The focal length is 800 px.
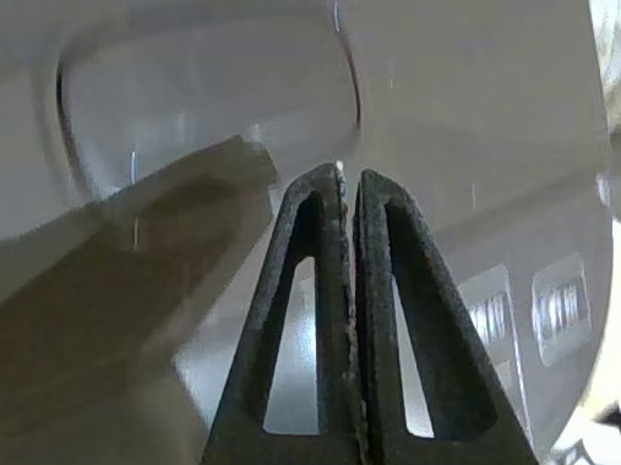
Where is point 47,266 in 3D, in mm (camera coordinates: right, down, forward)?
(-38, 5, 111)

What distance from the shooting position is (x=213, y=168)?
127mm

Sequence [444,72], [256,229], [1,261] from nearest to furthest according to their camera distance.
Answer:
[1,261]
[256,229]
[444,72]

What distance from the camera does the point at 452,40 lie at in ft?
0.53

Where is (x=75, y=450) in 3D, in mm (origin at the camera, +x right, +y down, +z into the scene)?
(-34, 32, 113)

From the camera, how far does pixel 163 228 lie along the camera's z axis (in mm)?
122

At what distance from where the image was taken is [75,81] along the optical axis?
0.371ft

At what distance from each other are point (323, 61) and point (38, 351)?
69 mm

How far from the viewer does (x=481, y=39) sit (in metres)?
0.17

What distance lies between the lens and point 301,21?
13.8 centimetres

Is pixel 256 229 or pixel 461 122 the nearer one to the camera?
pixel 256 229

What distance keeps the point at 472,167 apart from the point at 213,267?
6.3 centimetres

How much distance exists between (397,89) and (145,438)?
78 mm

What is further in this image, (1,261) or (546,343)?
(546,343)

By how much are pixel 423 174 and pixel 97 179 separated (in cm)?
6.6

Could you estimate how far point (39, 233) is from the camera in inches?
4.35

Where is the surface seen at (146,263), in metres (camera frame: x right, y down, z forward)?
(-0.025, 0.005, 0.120)

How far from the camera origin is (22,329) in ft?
0.36

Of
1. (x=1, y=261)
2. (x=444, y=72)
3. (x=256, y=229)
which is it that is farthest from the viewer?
(x=444, y=72)

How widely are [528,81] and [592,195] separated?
3.4 centimetres

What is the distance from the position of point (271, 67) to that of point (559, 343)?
0.305 feet

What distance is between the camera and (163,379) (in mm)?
121
